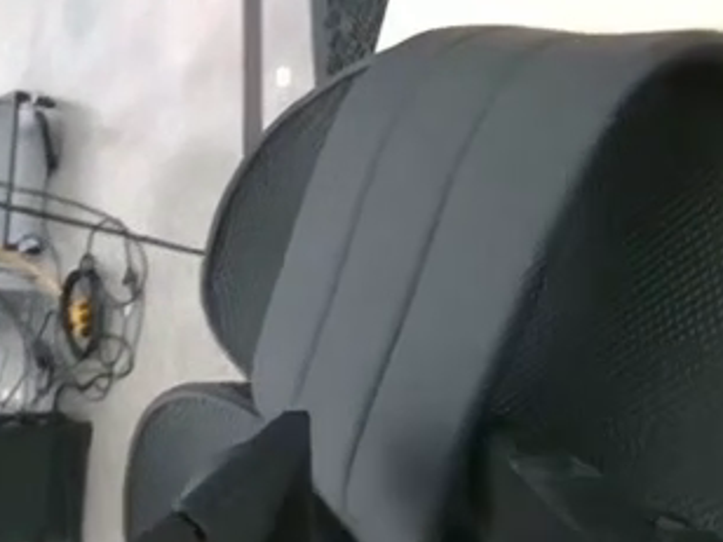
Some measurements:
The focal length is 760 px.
From the lens, point (705, 299) is about 119 millimeters away.
The distance from point (271, 510) to point (606, 275) is 67 millimeters.
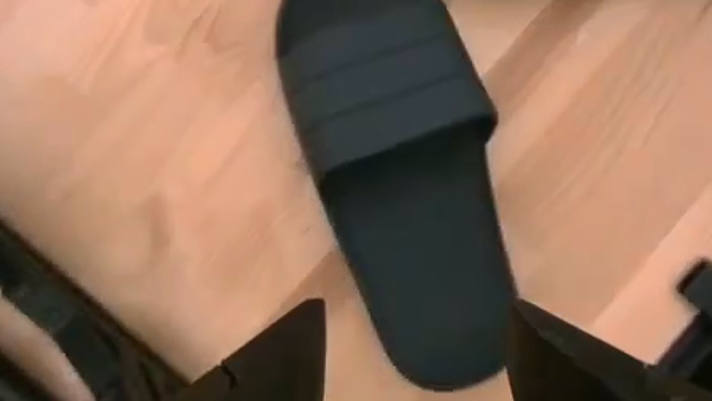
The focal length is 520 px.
From the lens, point (231, 16) is about 295 millimeters away.
The distance from point (231, 16) to point (690, 346) is 324 millimeters.
